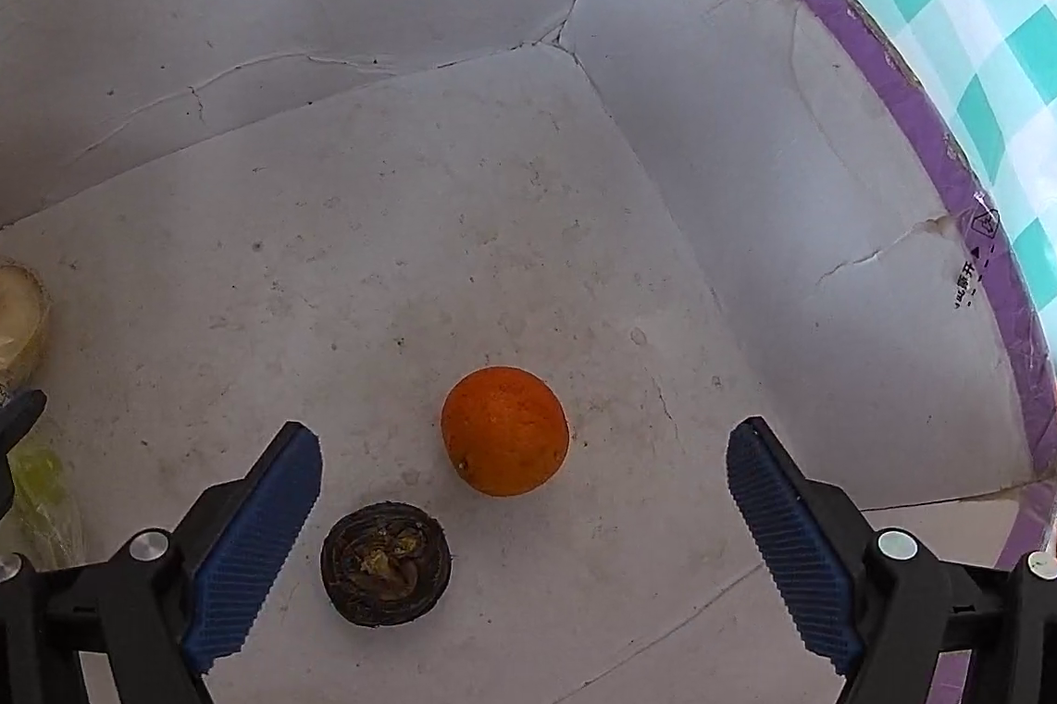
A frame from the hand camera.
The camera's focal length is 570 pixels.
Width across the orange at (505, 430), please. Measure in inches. 1.4
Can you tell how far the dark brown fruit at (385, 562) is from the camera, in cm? 13.9
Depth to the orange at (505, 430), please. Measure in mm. 154
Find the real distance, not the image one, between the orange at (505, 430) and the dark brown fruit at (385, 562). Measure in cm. 5.1
